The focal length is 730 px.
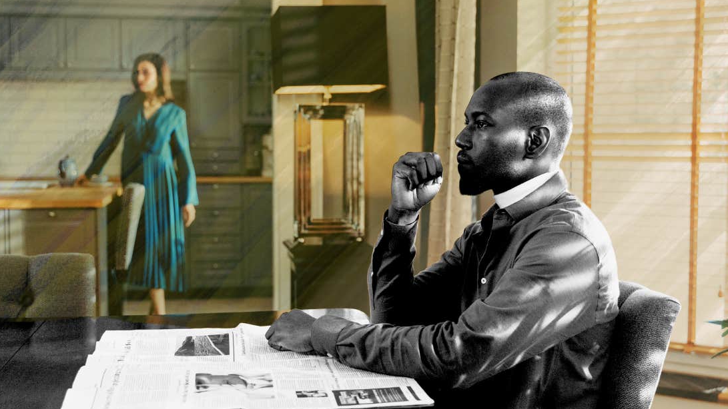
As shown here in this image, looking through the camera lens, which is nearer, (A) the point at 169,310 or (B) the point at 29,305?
(B) the point at 29,305

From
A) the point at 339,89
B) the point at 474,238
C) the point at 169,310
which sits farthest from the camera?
the point at 169,310

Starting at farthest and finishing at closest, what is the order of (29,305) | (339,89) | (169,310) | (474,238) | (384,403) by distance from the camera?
(169,310) → (339,89) → (29,305) → (474,238) → (384,403)

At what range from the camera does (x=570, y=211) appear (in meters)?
1.11

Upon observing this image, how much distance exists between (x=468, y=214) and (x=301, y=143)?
3.70 feet

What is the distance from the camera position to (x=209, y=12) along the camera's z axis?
4.77m

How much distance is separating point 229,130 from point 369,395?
13.3ft

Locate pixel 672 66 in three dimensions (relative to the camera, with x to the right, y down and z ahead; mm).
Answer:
(1128, -504, 2673)

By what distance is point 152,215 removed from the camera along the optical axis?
14.1 ft

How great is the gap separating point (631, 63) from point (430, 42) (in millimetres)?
1142

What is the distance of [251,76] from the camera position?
4885 millimetres

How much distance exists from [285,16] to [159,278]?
1.73 metres

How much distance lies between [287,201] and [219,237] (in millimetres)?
521

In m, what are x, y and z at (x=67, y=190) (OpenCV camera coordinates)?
(-1.70, -0.08, 4.24)

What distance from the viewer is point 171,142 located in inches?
170

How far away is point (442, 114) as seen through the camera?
3208 millimetres

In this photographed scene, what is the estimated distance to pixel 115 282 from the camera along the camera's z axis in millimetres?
4231

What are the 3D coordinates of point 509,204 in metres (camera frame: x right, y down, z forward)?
(0.23, 0.00, 1.18)

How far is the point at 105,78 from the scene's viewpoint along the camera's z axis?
481cm

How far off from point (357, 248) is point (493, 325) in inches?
118

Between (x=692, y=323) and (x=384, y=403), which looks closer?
(x=384, y=403)

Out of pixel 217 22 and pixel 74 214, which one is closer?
pixel 74 214

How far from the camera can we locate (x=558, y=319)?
1008 mm
